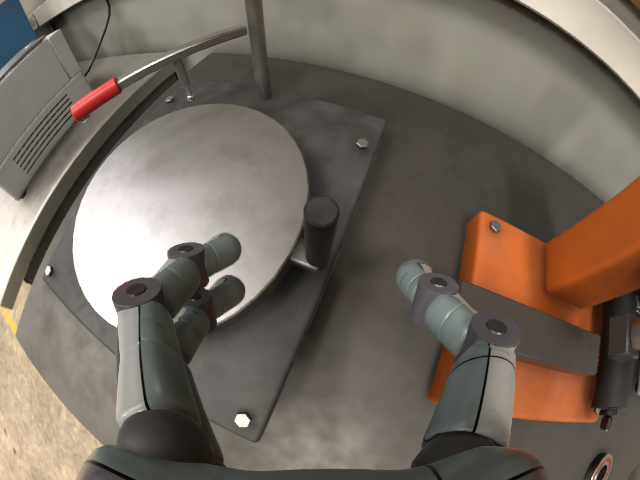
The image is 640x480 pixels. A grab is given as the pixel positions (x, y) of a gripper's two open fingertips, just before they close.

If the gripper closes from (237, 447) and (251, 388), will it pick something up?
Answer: Yes

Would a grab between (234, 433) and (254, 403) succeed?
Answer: Yes

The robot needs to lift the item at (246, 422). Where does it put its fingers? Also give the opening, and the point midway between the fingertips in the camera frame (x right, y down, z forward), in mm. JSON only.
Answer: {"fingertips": [[228, 404], [260, 432]], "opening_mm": 37, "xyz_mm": [-66, 155, 187]}

